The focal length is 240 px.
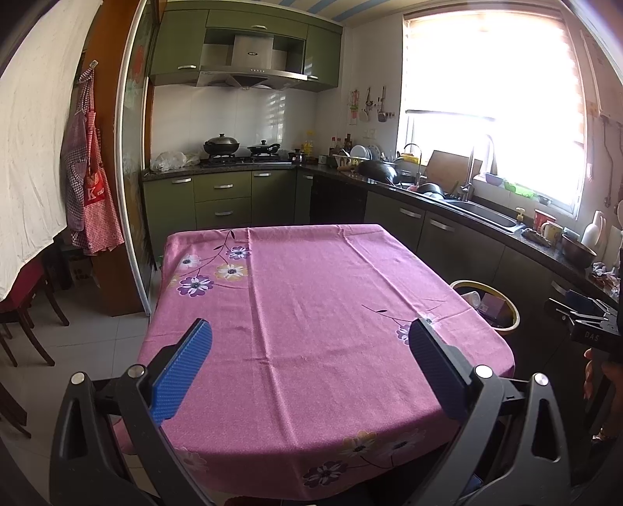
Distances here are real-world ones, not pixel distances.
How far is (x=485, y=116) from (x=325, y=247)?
142.9 centimetres

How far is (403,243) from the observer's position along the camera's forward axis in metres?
1.117

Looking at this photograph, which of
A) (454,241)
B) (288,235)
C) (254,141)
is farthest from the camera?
(254,141)

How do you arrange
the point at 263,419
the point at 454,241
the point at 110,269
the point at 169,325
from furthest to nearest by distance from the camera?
the point at 110,269 > the point at 454,241 > the point at 169,325 > the point at 263,419

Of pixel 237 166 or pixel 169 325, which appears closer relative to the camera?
pixel 169 325

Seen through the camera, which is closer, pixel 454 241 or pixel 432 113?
pixel 454 241

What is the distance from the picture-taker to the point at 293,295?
420 mm

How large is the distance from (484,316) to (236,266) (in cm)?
62.3

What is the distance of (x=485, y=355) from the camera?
0.286m

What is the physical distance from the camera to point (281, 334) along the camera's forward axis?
33.1 centimetres

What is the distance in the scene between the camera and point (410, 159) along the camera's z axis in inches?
59.74

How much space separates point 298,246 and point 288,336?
310 millimetres

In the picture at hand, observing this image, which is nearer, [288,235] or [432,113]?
[288,235]

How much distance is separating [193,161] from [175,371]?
216.4 centimetres

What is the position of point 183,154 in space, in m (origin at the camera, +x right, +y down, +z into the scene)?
(-1.056, -0.851, 1.696)

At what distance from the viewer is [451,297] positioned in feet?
1.429

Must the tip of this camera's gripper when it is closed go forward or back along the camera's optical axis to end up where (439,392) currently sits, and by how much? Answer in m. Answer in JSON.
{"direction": "back", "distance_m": 0.059}

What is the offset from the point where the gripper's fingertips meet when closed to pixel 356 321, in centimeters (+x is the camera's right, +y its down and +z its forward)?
(7.6, 7.0, 23.6)

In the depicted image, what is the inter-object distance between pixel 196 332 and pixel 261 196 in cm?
190.1

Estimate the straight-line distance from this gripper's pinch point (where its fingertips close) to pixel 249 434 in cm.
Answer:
17.0

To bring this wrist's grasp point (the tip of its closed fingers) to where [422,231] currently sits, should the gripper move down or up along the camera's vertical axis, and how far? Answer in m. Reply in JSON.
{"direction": "up", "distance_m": 0.143}

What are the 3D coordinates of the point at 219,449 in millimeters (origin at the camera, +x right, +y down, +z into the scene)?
(-89, 192, 166)

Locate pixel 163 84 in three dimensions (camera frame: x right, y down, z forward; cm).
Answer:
(-129.1, -151.3, 141.4)

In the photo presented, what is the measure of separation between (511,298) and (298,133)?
2.352 metres

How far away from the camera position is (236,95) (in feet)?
6.026

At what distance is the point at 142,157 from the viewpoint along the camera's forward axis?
56.56 inches

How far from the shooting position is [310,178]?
1.766 metres
